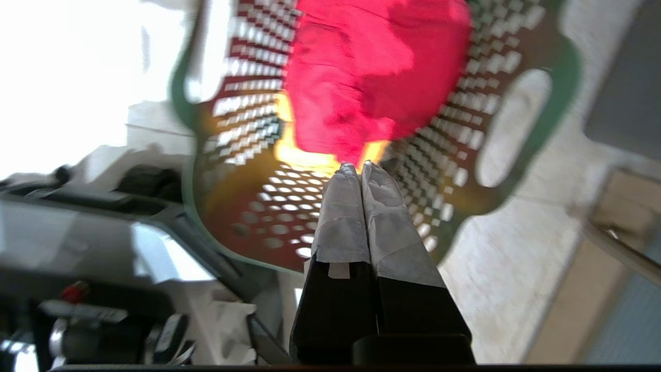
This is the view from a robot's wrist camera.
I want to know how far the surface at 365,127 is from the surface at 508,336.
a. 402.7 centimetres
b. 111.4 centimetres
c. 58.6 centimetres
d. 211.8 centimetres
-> c
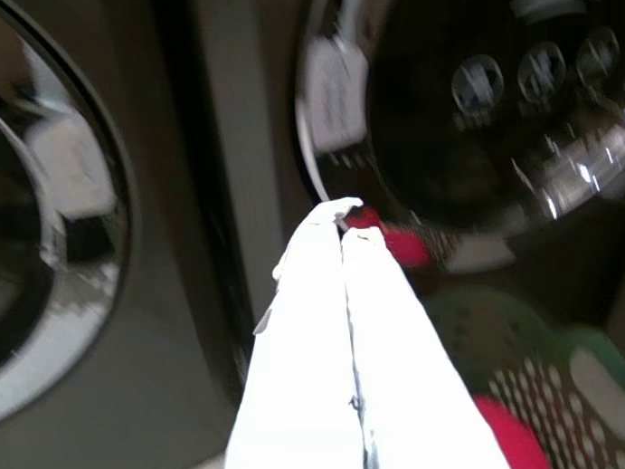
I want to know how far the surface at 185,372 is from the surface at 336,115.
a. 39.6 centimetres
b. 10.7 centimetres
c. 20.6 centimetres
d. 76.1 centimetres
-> a
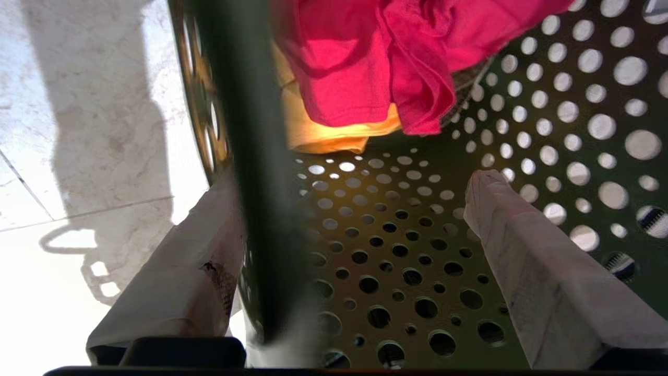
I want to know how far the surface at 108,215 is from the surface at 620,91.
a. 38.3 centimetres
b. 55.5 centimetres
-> b
